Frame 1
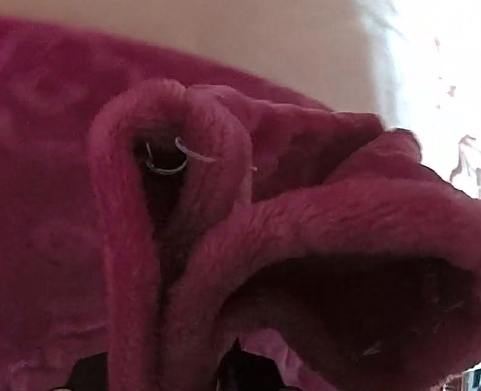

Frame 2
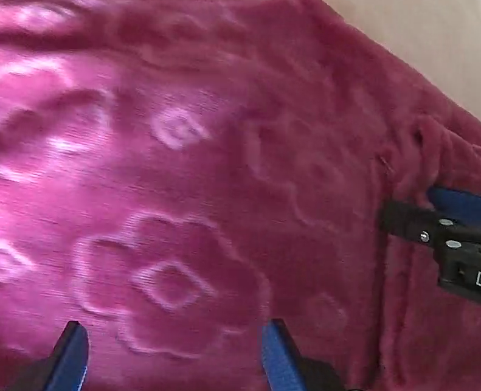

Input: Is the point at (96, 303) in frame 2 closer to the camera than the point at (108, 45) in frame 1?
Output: yes
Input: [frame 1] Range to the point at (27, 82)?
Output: approx. 18.0 cm
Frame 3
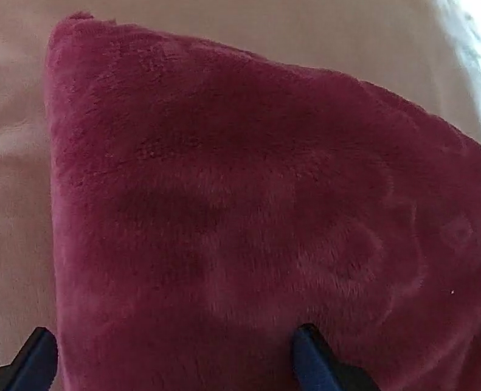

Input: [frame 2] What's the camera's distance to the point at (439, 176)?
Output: approx. 27.2 cm
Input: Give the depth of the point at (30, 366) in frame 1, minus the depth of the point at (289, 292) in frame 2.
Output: -6.1 cm
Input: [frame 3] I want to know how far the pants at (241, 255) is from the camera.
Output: approx. 12.0 cm
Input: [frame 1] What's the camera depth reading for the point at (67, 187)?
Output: approx. 18.7 cm
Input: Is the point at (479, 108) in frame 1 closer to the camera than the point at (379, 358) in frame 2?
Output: no
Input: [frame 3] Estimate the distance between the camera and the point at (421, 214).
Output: approx. 16.0 cm
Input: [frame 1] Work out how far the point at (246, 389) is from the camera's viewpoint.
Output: approx. 8.3 cm
